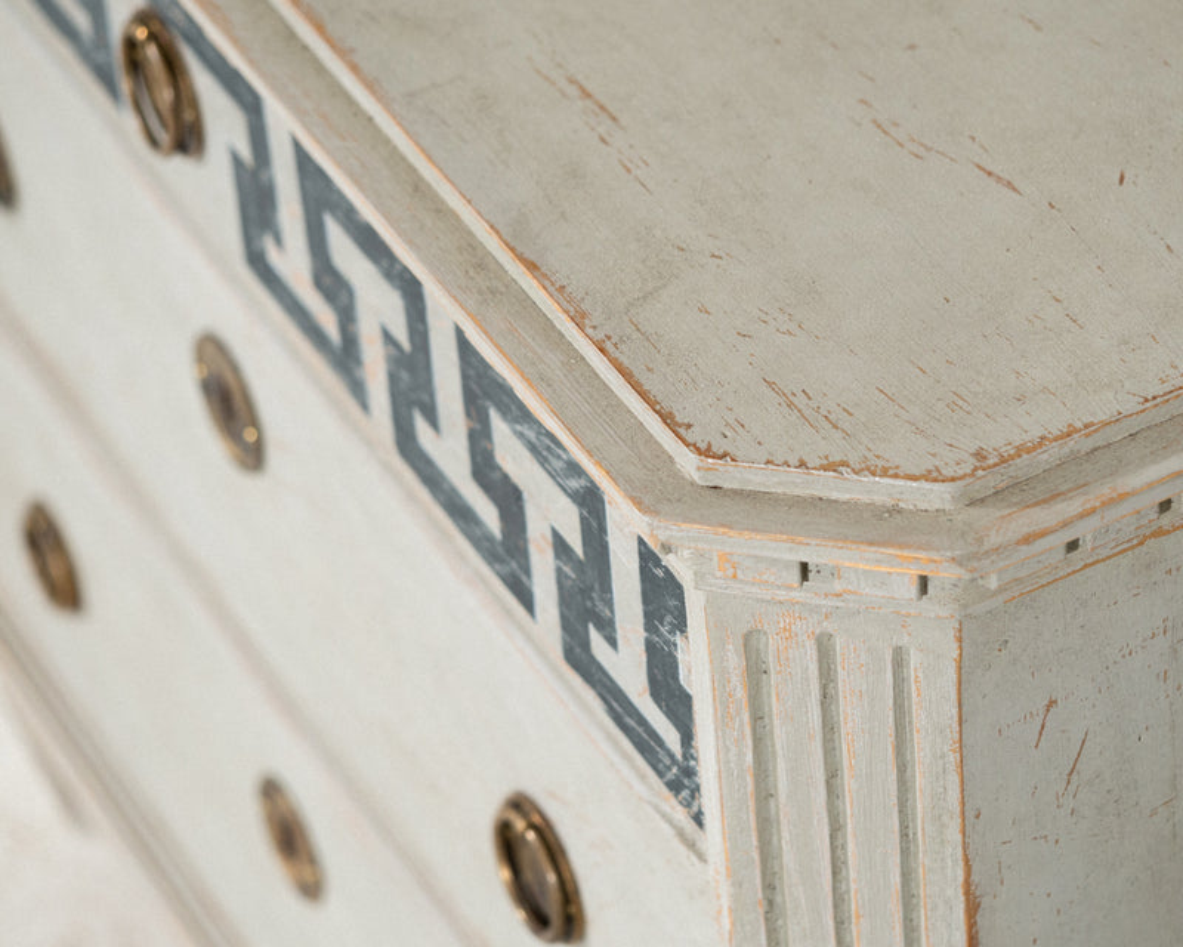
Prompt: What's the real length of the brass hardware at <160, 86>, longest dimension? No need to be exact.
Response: About 5 cm.

